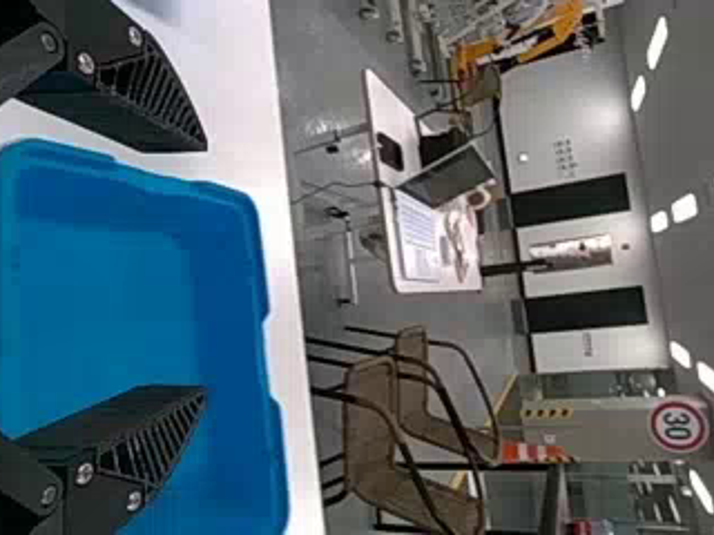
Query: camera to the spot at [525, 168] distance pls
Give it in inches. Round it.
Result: 263 in
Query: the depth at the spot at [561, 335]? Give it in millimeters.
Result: 6600 mm
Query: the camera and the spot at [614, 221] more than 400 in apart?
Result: no
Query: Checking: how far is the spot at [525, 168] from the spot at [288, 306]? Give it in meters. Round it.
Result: 6.66 m
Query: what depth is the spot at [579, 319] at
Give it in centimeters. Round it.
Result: 653 cm
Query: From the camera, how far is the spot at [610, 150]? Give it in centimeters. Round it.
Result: 632 cm
